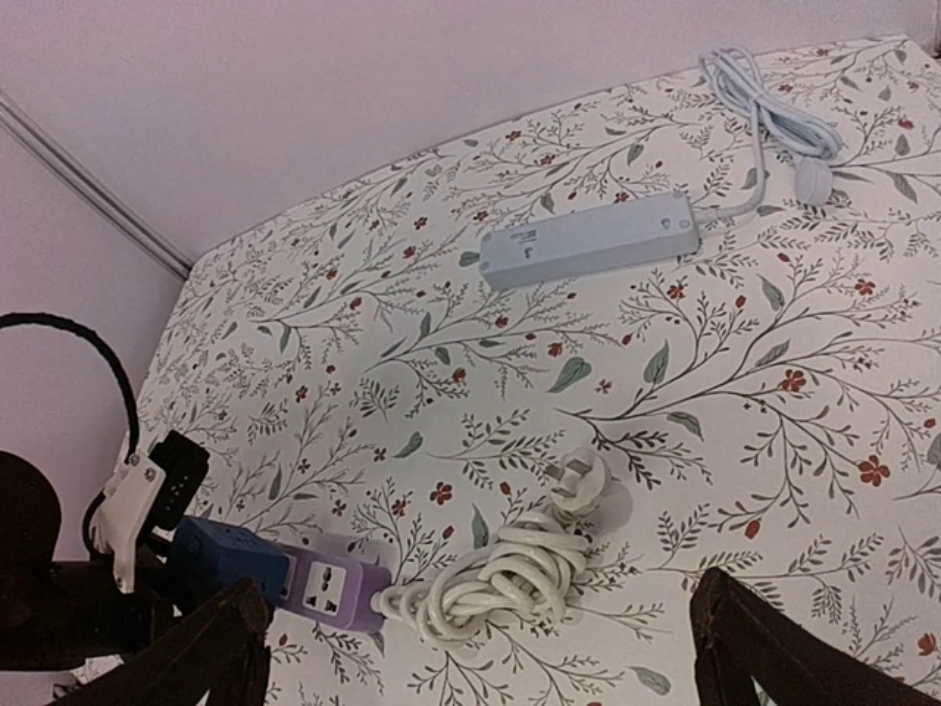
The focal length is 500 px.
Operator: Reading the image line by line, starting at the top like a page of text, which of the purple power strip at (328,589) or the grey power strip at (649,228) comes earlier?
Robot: The grey power strip.
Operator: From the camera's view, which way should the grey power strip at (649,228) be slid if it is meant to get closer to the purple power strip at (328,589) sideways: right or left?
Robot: Left.
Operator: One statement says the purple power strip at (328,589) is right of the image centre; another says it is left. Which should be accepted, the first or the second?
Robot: The second.
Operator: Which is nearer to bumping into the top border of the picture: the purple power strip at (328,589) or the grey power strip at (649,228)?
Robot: The grey power strip.
